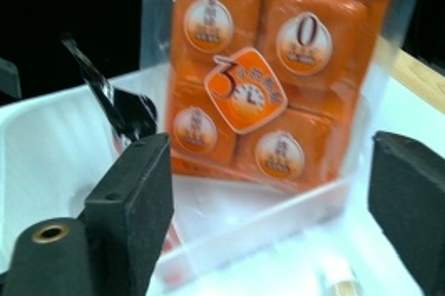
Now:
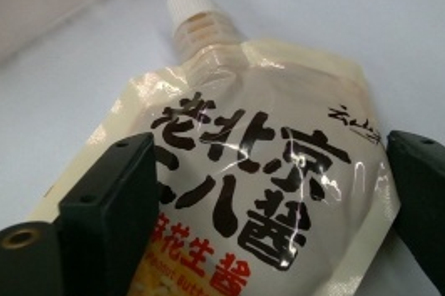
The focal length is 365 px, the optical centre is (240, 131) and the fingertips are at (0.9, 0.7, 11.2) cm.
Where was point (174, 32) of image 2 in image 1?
[329, 285]
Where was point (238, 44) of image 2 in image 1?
out of view
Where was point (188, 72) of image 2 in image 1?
out of view
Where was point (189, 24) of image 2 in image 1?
[340, 285]
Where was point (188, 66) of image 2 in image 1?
out of view
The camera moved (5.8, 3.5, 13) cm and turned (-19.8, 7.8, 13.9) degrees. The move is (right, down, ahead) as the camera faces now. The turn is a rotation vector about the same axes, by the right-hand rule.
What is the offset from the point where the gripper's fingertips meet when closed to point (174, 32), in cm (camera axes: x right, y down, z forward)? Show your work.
Match in image 1: (329, 285)
Lens distortion: small
With the camera's turn undone = (329, 285) rotated by (19.8, -7.8, -13.9) degrees = (290, 132)
Disparity in x = 290 - 174 = 116 px
Pixels from centre = 290 - 240 = 50 px
Depth = (focal length × move right - pixels from centre × move ahead) / disparity = (365 × 5.8 - 50 × 13) / 116 = (2117 - 650) / 116 = 1467 / 116 = 12.6 cm
Right of the camera = (x - centre x) × depth / focal length = (174 - 240) × 12.6 / 365 = -2.3 cm
Down from the camera = (y - centre y) × depth / focal length = (32 - 131) × 12.6 / 365 = -3.4 cm
From the fingertips = (right, down, depth) - fingertips = (-2.3, -3.4, 12.6) - (0.9, 0.7, 11.2) = (-3.2, -4.1, 1.4) cm
Would closing now pinch that exact spot? no
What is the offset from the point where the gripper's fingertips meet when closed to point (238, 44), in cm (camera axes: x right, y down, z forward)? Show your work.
Match in image 1: out of view, so can't triangulate
Depth by eye ≈ 12.3 cm
Right of the camera = (x - centre x) × depth / focal length = (238 - 240) × 12.3 / 365 = -0.1 cm
Down from the camera = (y - centre y) × depth / focal length = (44 - 131) × 12.3 / 365 = -2.9 cm
From the fingertips = (right, down, depth) - fingertips = (-0.1, -2.9, 12.3) - (0.9, 0.7, 11.2) = (-1.0, -3.6, 1.1) cm
Would closing now pinch that exact spot? no
